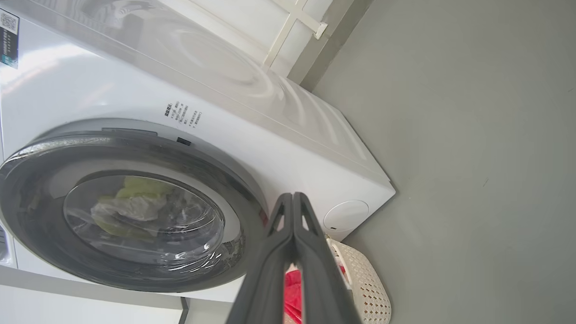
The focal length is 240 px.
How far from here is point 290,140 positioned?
1.196 ft

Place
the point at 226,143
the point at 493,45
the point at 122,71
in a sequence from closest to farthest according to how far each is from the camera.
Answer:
the point at 122,71 < the point at 226,143 < the point at 493,45

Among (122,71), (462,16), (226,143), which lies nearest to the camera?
(122,71)

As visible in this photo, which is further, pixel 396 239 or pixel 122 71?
pixel 396 239

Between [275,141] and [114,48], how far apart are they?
23.6 centimetres

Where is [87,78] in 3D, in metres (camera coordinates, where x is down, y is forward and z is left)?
(-0.101, 0.271, 0.241)

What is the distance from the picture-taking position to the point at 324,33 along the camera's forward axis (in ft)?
3.145

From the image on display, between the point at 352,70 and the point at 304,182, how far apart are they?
1.885 feet

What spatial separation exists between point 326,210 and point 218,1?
2.949 ft

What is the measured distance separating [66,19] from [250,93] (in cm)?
24.7

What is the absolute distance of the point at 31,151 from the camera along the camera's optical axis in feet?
0.907

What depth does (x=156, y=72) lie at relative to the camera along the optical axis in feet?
0.953

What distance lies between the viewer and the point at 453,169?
1.366 ft

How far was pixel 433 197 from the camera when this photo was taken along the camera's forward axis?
1.416 ft

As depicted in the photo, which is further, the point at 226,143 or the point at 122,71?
the point at 226,143

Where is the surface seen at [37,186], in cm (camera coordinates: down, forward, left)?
(3.5, 32.1, 36.5)

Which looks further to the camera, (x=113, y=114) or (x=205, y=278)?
(x=205, y=278)

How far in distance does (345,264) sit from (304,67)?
0.851m

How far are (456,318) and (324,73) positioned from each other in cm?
91.7

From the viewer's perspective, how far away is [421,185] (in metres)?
0.460

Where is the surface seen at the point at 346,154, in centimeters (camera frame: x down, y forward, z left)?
(-1.2, 43.5, -10.7)

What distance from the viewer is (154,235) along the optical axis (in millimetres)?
508

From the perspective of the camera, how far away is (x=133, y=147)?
0.290m
